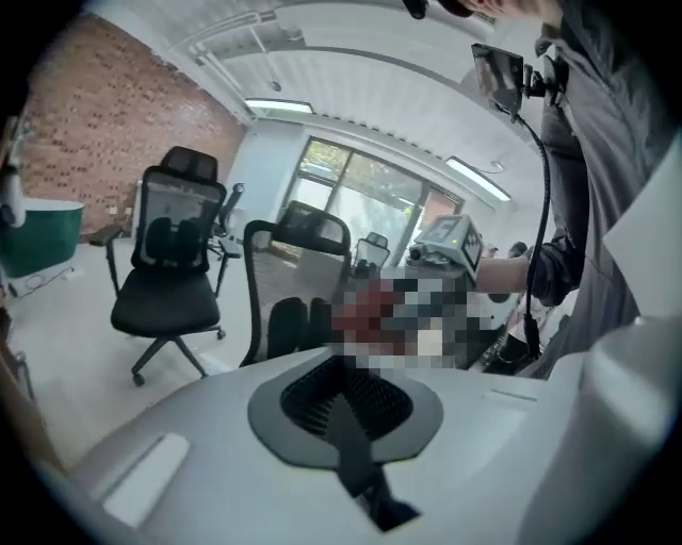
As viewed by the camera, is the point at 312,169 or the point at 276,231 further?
the point at 312,169

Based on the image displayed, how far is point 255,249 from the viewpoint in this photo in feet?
1.668

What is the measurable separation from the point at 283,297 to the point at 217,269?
1817 mm

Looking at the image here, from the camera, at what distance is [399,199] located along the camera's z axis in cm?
305.5

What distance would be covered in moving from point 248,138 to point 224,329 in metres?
3.896

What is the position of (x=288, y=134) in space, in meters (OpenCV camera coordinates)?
(-1.080, -2.781, 2.686)

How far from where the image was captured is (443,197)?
9.445ft

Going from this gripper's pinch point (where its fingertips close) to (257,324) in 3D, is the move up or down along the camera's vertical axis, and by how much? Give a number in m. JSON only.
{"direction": "down", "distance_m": 0.132}

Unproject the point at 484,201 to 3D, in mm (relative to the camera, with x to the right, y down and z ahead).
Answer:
(2982, -1372, 2516)

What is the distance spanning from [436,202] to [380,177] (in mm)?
1279

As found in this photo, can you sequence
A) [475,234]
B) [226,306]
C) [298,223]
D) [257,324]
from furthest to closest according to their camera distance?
[226,306], [298,223], [257,324], [475,234]

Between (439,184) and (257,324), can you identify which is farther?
(439,184)

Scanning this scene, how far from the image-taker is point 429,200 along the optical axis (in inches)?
116.03

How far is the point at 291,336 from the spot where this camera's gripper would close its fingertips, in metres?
0.534

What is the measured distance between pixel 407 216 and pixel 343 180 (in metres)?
1.524

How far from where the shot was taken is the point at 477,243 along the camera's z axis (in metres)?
0.178

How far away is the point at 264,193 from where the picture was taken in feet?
9.540

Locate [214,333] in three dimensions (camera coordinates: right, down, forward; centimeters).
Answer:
(-92.4, 48.8, 95.7)

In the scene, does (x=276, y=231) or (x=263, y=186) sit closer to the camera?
(x=276, y=231)

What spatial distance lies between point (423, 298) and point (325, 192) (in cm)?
342.9

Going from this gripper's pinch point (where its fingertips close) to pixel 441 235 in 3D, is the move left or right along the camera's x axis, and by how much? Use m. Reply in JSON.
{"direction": "right", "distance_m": 0.127}

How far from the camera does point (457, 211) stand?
2.865m

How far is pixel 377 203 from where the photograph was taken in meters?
3.119

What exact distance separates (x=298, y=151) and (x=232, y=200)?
1.730 m

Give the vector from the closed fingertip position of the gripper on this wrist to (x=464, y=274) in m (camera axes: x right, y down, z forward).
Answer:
(0.146, -0.045, 0.061)

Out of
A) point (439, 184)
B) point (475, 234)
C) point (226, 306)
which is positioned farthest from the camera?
point (439, 184)

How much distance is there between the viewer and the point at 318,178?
310.0 cm
